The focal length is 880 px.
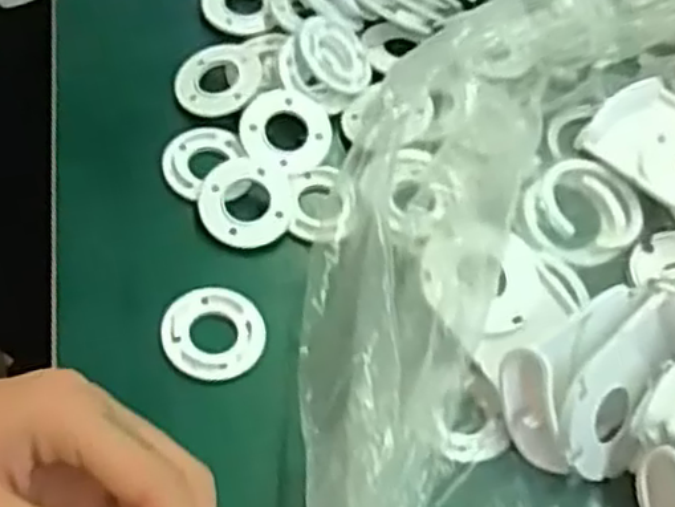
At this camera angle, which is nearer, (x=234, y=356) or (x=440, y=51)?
(x=234, y=356)

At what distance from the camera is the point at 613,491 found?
375 mm

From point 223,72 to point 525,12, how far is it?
153 millimetres

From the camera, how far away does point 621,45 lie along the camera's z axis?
0.483 metres

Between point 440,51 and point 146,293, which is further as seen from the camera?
point 440,51

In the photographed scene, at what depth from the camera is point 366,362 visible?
35.0 cm

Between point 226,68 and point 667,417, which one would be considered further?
point 226,68

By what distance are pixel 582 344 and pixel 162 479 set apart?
0.615 feet

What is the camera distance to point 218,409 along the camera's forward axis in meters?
0.367

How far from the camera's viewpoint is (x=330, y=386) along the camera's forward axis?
1.156 ft

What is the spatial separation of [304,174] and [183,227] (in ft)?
0.216

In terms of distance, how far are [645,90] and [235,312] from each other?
0.246 meters

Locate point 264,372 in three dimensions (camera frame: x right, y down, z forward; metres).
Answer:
(-0.032, 0.052, 0.385)

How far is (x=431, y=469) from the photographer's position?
1.167 feet

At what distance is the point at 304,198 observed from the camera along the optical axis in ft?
1.439

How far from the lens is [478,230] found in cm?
41.0

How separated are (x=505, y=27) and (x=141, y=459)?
0.303 meters

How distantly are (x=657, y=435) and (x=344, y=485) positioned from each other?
124 millimetres

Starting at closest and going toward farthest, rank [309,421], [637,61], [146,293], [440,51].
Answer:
[309,421], [146,293], [440,51], [637,61]

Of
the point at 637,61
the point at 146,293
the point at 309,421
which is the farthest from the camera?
the point at 637,61

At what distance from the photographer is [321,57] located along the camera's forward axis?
1.508 ft

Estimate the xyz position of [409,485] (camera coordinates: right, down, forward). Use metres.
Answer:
(0.027, 0.088, 0.336)

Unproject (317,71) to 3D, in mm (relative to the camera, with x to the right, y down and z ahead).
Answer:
(-11, -91, 460)
